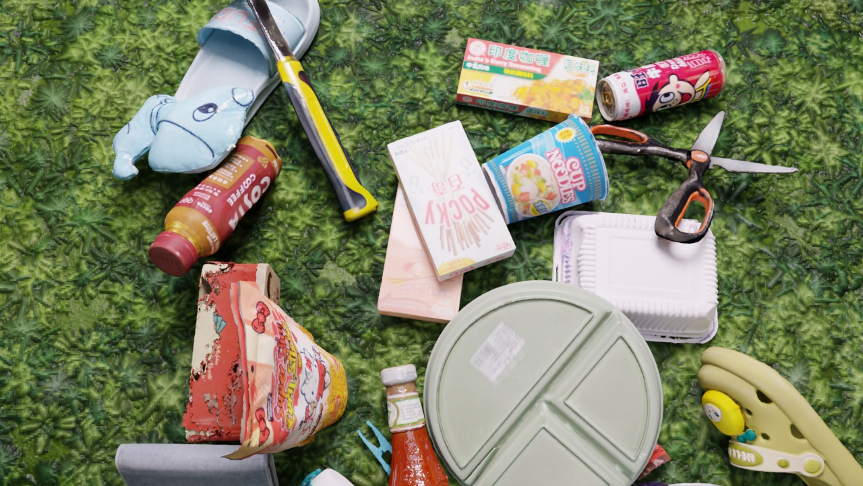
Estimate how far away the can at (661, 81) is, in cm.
70.5
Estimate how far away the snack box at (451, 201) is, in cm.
65.0
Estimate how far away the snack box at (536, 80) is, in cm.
72.0
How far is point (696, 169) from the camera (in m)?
0.650
